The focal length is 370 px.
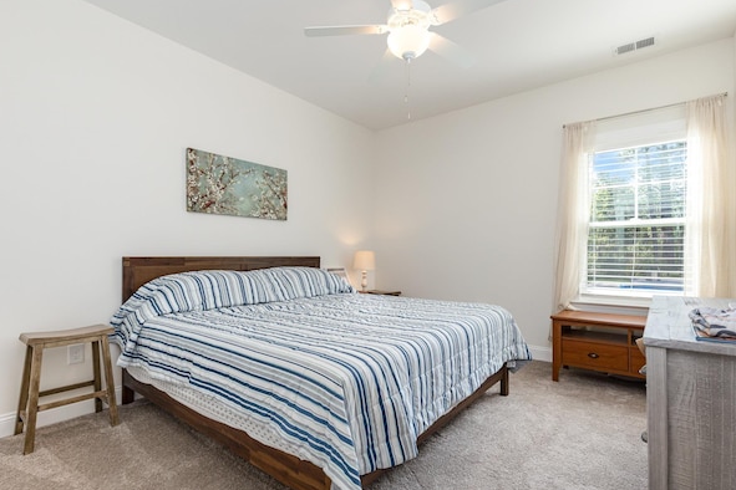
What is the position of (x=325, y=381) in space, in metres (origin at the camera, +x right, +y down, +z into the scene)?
(-0.16, 0.50, 1.35)

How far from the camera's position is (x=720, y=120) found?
3010mm

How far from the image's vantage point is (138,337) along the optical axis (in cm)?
231

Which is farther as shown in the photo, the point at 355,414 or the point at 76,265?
the point at 76,265

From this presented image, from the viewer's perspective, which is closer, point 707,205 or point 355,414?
point 355,414

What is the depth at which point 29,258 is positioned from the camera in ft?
7.44

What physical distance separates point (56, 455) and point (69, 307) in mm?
926

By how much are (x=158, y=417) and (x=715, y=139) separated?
4592mm

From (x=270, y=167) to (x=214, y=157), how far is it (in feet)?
2.05

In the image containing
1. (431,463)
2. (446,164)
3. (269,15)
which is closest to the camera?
(431,463)

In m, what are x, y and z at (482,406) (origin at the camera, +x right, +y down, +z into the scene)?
(0.82, 1.16, 2.67)

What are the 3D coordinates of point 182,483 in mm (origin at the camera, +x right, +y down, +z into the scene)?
(-873, 1121, 1705)

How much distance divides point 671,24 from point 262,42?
10.2 feet

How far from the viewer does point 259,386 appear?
1529 mm

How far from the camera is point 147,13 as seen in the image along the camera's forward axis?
8.76ft

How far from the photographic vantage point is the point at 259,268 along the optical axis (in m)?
3.61

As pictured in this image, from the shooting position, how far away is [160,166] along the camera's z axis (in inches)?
116

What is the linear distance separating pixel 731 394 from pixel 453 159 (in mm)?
3739

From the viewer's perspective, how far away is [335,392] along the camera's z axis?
1.32m

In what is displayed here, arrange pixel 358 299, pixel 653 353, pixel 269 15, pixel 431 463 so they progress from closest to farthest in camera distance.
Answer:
pixel 653 353 → pixel 431 463 → pixel 269 15 → pixel 358 299

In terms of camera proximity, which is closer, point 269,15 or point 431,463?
point 431,463

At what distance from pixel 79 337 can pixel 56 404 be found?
0.37 m

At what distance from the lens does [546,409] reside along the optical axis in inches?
103
